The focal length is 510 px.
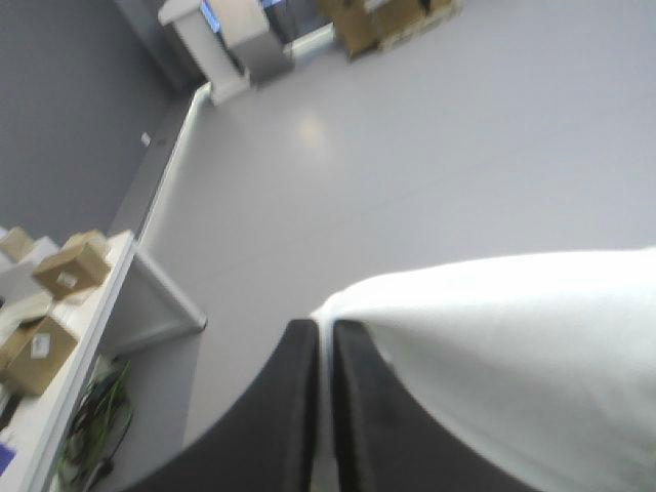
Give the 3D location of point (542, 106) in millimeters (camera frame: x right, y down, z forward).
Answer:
(1030, -541, 2405)

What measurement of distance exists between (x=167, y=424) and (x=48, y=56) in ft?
9.982

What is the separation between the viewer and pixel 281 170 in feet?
10.635

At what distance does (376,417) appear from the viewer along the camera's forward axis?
7.6 cm

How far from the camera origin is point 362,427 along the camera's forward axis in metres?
0.074

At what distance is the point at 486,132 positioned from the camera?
2440 mm

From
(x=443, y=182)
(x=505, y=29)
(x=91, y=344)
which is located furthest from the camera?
(x=505, y=29)

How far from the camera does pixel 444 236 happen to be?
201.1cm

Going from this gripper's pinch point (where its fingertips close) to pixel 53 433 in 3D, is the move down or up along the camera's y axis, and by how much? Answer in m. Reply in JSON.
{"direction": "down", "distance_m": 0.560}

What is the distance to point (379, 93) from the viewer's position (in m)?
3.435

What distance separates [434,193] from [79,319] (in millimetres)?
1501

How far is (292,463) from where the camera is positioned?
6.6cm

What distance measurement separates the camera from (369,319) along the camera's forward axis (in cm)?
11.6

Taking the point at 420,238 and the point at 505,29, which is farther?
the point at 505,29

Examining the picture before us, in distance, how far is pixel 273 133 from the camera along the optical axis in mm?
3801

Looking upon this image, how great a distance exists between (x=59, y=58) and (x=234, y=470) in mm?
4556

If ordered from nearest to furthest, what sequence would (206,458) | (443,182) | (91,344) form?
(206,458) → (91,344) → (443,182)

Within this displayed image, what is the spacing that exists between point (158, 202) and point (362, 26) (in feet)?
7.069

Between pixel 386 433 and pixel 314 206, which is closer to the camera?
pixel 386 433

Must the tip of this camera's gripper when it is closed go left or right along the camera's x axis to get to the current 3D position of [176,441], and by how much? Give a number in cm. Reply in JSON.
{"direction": "left", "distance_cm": 56.8}

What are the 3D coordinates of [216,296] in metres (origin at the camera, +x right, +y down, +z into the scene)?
(-0.538, 0.383, 2.550)

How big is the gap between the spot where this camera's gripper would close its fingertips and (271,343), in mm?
2031

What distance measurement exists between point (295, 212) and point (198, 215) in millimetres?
890

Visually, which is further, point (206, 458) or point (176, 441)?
point (176, 441)

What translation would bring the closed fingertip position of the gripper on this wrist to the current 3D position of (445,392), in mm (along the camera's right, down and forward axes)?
(27, 8, -1)

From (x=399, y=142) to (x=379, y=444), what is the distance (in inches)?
109.18

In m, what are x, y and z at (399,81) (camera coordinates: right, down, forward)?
(0.509, -0.944, 3.436)
